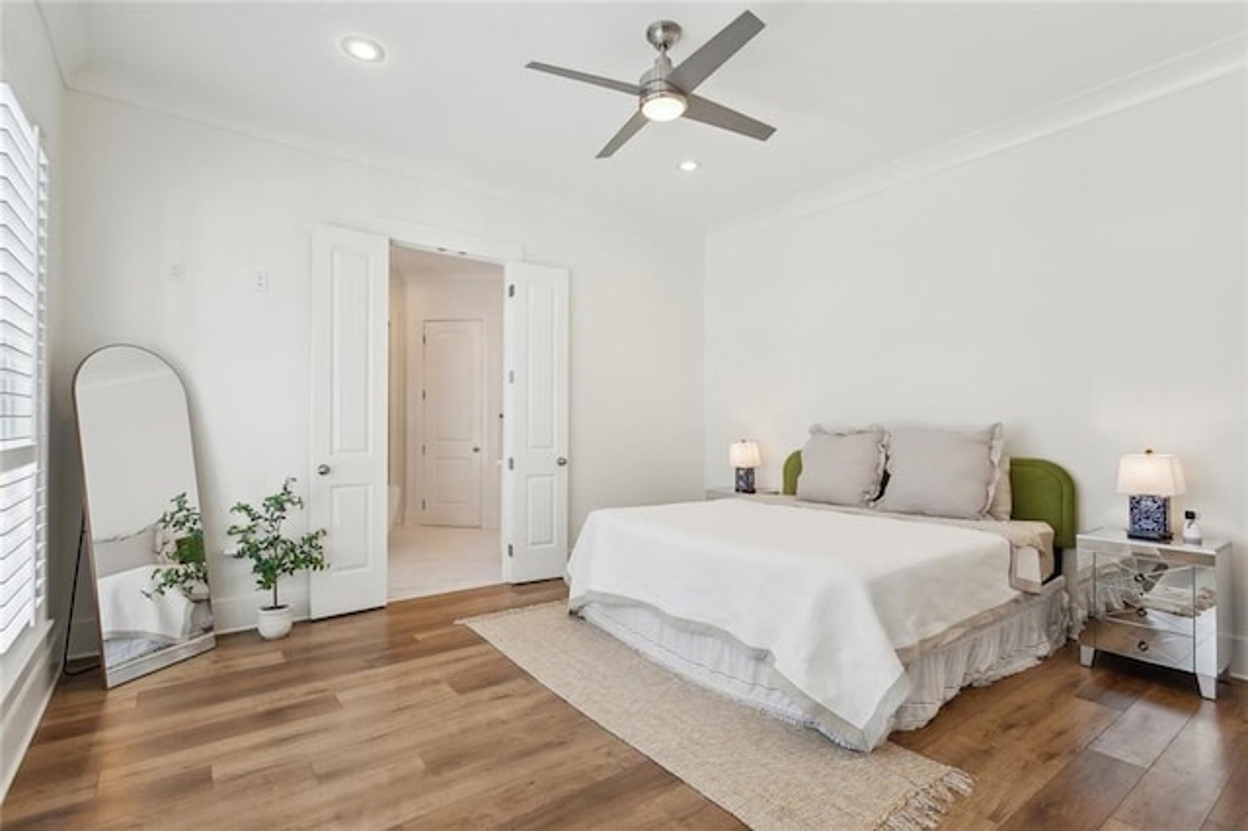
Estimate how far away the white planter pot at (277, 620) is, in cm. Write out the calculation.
Endpoints: (257, 622), (293, 622)
Actual size: about 19.3 cm
Size in the image = 293 - 257 = 36 px
Focal length: about 630 px
Distance from the camera = focal length * actual size / size in the image = 630 * 19.3 / 36 = 337.8 cm
